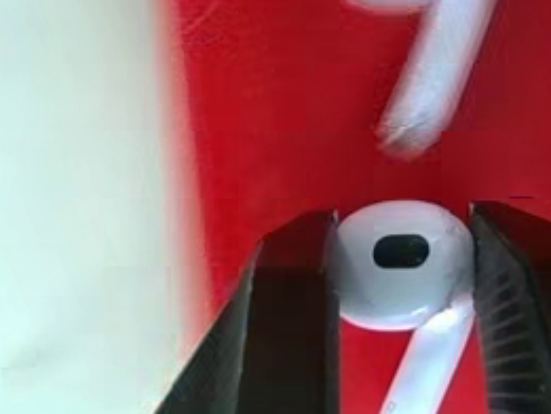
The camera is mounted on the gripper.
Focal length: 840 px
1. What's the z-distance of point x=414, y=51 from the camera?
A: 181 millimeters
B: 107 millimeters
B: 107 millimeters
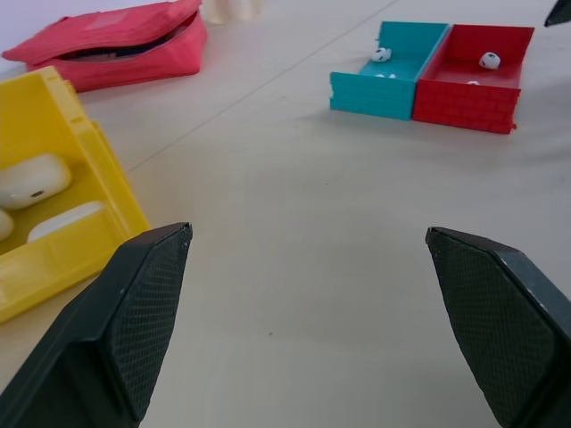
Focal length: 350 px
2. What's the z-distance of point x=170, y=152 from the camera?
A: 218 millimeters
B: 332 millimeters
C: 505 millimeters
D: 144 millimeters
B: 332 millimeters
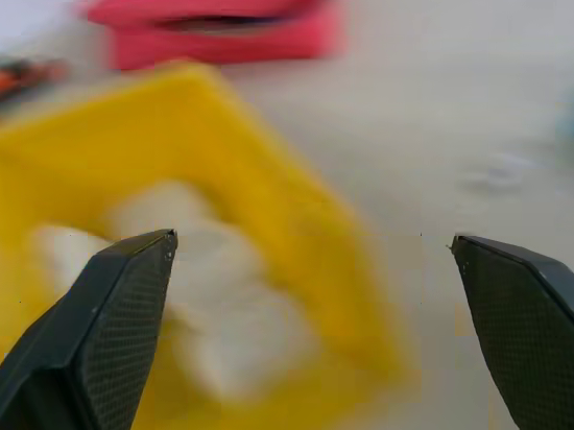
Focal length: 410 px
3. What's the z-distance of point x=119, y=248 from the camera?
A: 111 millimeters
B: 56 millimeters
C: 79 millimeters
D: 40 millimeters
C: 79 millimeters
